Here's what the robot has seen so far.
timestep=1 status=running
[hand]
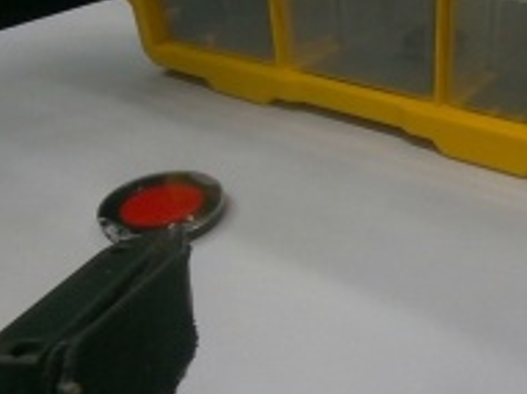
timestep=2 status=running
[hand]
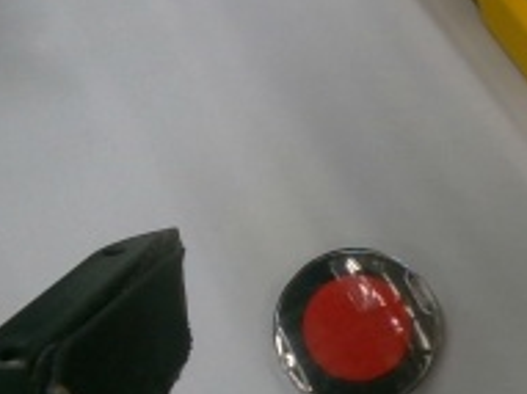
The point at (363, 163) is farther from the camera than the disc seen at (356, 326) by 38 mm.
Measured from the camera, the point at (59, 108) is 282 mm away.
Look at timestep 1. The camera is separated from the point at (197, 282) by 268 mm.
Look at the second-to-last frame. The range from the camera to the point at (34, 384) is 64 mm.
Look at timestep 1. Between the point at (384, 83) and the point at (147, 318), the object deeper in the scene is the point at (384, 83).
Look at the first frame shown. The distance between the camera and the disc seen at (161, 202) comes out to 317 mm.
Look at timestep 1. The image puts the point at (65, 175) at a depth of 374 mm.
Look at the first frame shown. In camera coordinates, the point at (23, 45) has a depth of 608 mm.
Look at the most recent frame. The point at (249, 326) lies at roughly 230 mm from the camera.
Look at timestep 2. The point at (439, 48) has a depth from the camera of 277 mm.
